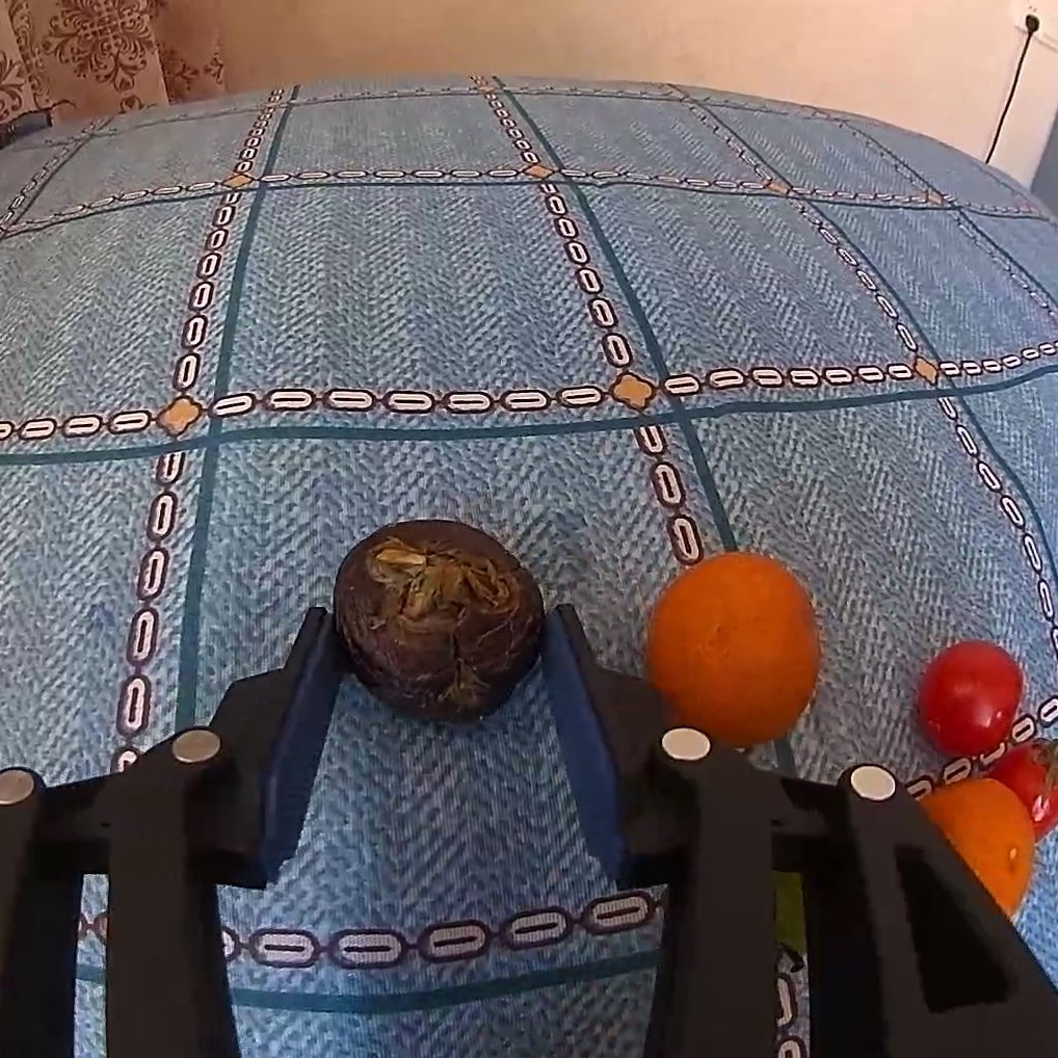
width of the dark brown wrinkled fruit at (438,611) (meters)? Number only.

0.040

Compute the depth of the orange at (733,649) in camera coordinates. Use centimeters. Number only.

10.3

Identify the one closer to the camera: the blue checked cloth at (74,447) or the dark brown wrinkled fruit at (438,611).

dark brown wrinkled fruit

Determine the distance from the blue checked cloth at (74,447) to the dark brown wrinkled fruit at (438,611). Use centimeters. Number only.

11.7

